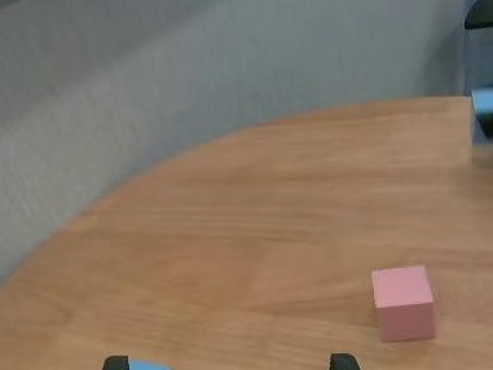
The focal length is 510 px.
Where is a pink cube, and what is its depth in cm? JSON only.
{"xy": [403, 291], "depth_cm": 28.3}
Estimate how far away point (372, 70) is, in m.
0.95
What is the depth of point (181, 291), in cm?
39.2
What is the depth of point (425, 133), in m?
0.46
